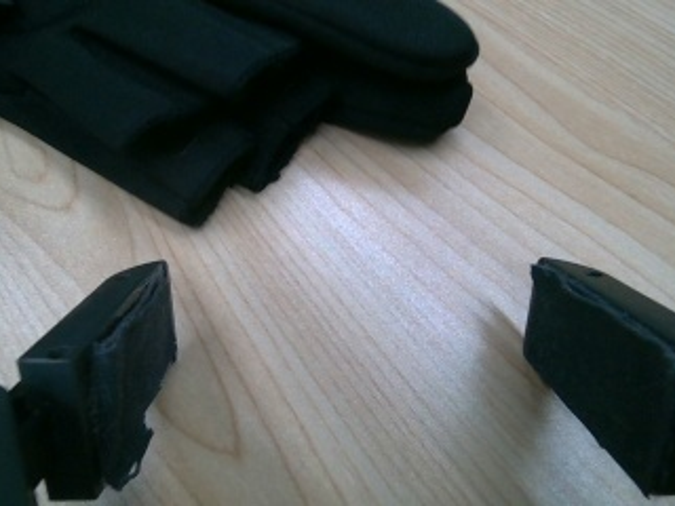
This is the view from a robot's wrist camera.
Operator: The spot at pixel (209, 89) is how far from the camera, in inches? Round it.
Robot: 4 in
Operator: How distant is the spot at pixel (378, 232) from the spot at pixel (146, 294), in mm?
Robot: 60 mm
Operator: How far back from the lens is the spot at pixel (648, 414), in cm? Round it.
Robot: 6 cm
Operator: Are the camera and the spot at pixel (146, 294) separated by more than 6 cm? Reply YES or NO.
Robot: YES
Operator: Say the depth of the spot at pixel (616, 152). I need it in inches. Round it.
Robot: 5 in
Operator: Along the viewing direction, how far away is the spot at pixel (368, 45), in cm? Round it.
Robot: 11 cm
